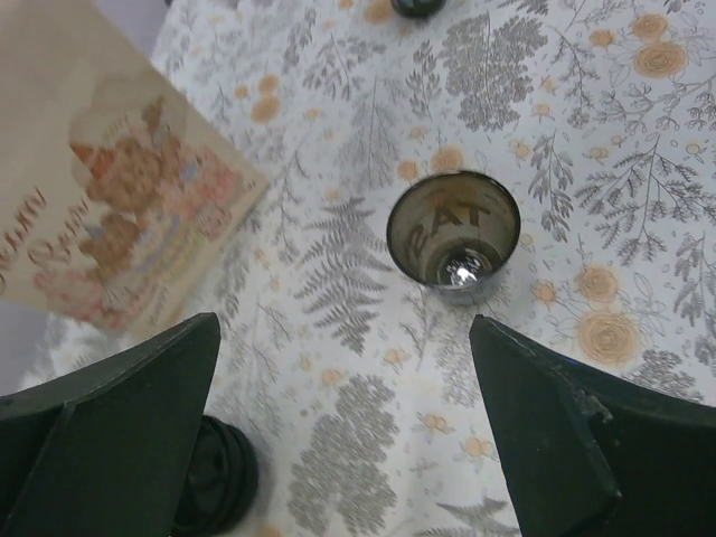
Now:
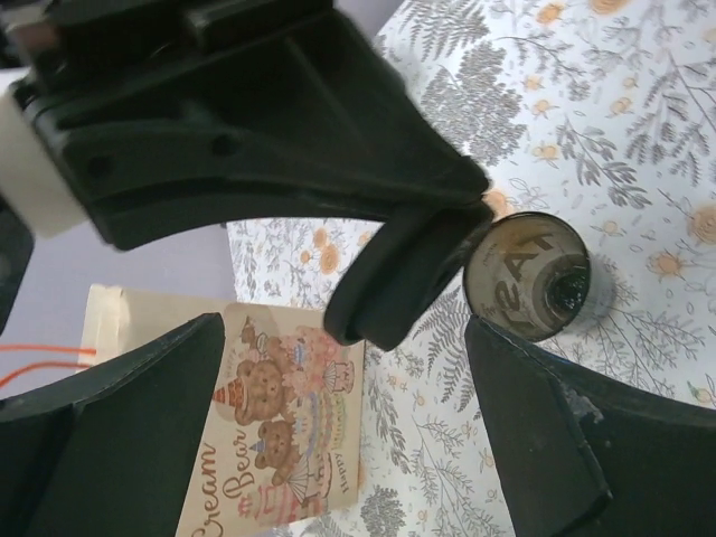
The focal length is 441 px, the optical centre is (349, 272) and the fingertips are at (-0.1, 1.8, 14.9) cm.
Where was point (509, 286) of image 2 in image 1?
[423, 234]
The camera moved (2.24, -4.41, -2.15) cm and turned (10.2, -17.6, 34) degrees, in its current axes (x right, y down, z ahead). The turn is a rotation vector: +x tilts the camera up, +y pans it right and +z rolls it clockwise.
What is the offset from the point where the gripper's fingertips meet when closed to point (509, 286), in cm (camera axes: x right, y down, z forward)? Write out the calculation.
Match in image 1: (423, 234)
Lens distortion: small
With the camera's turn undone = (423, 234) rotated by (-10.2, 17.6, -34) degrees = (550, 229)
Parallax in y = 229 - 286 = -57 px
Pixels from centre = 229 - 272 = -43 px
Depth = (focal length * move down - pixels from centre * move ahead) / parallax = (441 * (-4.41) - (-43) * (-2.15)) / (-57) = (-1944.81 - 92.45) / (-57) = -2037.26 / (-57) = 35.7 cm
Right of the camera = (x - centre x) * depth / focal length = (509 - 349) * 35.7 / 441 = 13.0 cm
Down from the camera = (y - centre y) * depth / focal length = (286 - 272) * 35.7 / 441 = 1.1 cm
From the fingertips = (right, down, depth) - fingertips = (13.0, 1.1, 35.7) - (-0.1, 1.8, 14.9) = (13.1, -0.7, 20.8) cm
Between the fingers? no
